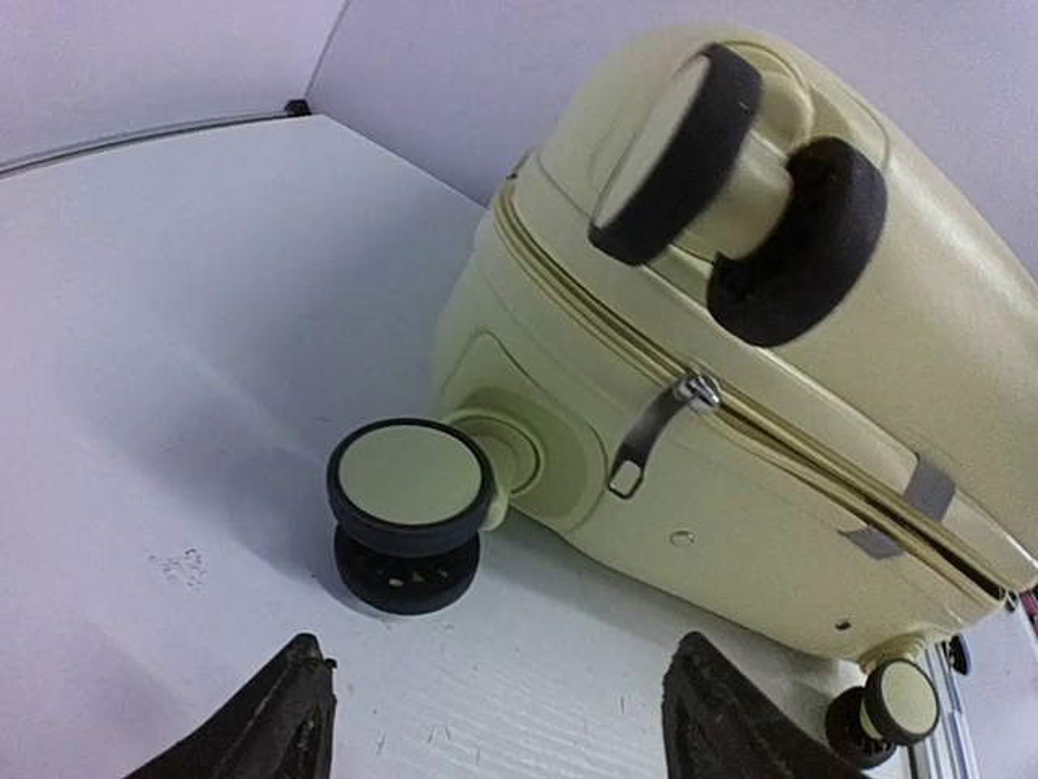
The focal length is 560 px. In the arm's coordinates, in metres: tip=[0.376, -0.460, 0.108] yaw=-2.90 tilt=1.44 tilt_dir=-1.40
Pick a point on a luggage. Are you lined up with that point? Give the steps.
Luggage: at (779, 487)
Going straight down, the gripper lands at: (364, 771)
Error right in the picture ≈ 0.107 m
Error up in the picture ≈ 0.083 m
Picture right, in the arm's axes = (cos(yaw), sin(yaw)) = (cos(-2.90), sin(-2.90)) = (-0.971, -0.239)
Picture up, in the arm's axes = (-sin(yaw), cos(yaw)) = (0.239, -0.971)
Move = error right · picture right + error up · picture up = 0.107 · (-0.971, -0.239) + 0.083 · (0.239, -0.971) = (-0.084, -0.106) m
Target = tip + move = (0.376, -0.460) + (-0.084, -0.106) = (0.292, -0.566) m
Length of the move = √((-0.084)² + (-0.106)²) = 0.135 m
Lined up (within 0.02 m)? 0.135 ≥ 0.02, so no
